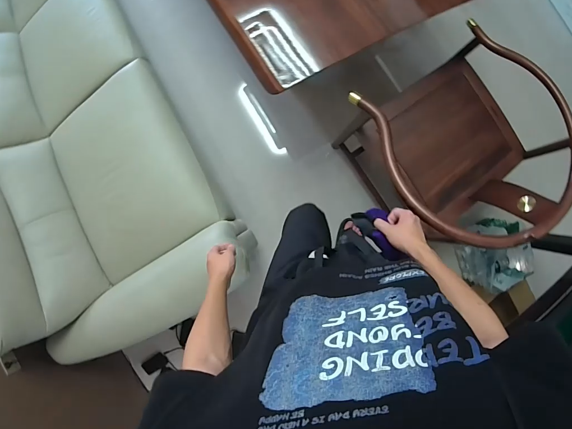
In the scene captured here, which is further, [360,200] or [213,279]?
[360,200]

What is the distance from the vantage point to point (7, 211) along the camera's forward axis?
3.134ft

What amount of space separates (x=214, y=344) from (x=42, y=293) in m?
0.865

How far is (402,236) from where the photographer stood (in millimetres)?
658

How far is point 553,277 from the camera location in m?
1.452

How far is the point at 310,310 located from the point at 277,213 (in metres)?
1.187

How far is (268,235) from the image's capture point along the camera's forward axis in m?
1.540

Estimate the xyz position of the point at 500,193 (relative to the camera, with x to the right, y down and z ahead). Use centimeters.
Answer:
(76.3, -6.9, 105.5)

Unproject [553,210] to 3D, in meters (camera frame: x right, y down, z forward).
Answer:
(0.743, -0.007, 0.744)

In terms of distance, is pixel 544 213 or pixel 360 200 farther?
pixel 360 200

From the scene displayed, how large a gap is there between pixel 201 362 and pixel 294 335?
0.601 feet

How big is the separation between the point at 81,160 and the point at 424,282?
4.313 ft

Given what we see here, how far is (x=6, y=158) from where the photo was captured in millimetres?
1043

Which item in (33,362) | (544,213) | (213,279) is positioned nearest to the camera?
(213,279)

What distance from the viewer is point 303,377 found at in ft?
0.914

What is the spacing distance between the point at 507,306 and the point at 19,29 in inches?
111.41

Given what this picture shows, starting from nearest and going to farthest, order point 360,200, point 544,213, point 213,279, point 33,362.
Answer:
point 213,279, point 544,213, point 33,362, point 360,200

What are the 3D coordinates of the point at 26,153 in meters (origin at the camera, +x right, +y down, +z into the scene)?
(-1.091, -0.256, 1.141)

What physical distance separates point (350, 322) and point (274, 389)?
12.8 cm

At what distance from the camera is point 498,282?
1257 mm

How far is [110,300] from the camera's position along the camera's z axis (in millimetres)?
1115

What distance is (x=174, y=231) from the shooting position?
3.900 ft
